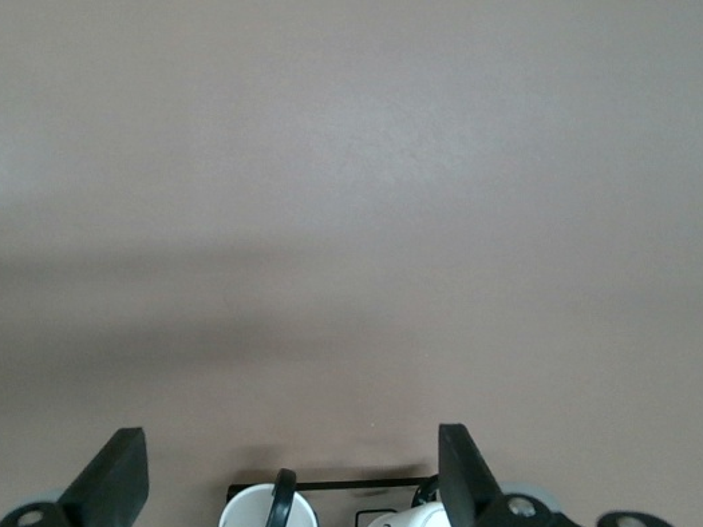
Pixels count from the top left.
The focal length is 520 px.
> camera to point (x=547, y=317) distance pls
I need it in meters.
0.566
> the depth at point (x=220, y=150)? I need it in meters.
0.513
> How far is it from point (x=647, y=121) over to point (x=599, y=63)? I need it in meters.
0.079
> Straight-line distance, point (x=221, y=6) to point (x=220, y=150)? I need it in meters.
0.140
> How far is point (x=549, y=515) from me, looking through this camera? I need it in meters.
0.106
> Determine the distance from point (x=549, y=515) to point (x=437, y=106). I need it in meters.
0.469
